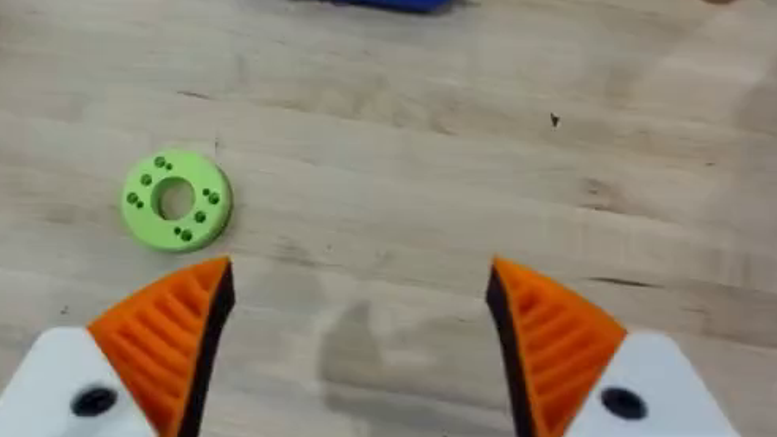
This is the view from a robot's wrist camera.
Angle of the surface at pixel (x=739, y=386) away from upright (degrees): 90
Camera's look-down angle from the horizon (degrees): 79
